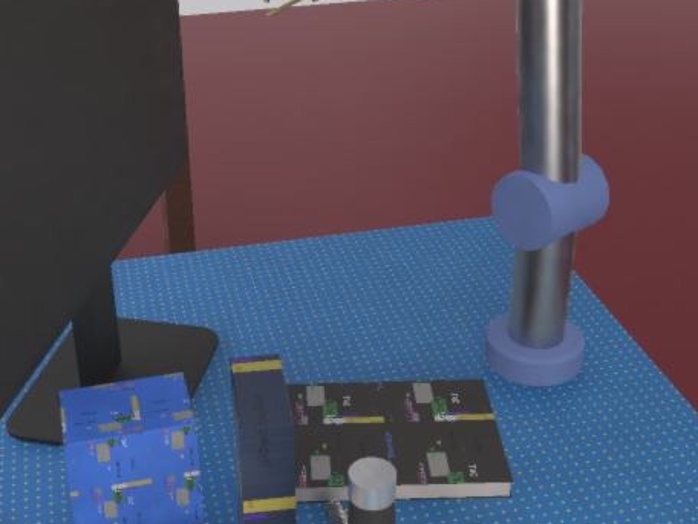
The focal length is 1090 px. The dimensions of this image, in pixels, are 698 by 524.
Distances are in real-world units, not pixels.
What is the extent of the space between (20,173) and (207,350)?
382mm

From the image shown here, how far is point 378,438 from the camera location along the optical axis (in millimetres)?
1046

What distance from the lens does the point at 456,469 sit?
39.77 inches

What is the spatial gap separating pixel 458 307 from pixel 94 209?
1.523ft

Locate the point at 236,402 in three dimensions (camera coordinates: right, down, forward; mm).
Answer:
(-83, 103, 805)

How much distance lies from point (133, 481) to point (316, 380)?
0.35m

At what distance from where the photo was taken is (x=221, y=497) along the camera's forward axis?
3.282 feet

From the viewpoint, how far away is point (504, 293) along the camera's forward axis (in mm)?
1312

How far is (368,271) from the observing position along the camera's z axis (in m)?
1.35

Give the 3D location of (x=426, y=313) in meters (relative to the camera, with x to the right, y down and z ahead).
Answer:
(0.089, 0.059, 1.272)

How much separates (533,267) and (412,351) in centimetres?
17.8

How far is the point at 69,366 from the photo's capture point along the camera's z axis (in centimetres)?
115.5

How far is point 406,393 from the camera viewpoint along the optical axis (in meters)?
1.11

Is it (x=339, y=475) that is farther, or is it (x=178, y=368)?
(x=178, y=368)

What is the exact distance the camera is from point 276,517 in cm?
82.5

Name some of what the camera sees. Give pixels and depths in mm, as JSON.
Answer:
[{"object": "box", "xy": [265, 474], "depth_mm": 802}, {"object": "monitor", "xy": [55, 158], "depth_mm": 922}, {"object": "book", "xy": [401, 429], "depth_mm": 1058}]

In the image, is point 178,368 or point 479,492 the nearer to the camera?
point 479,492
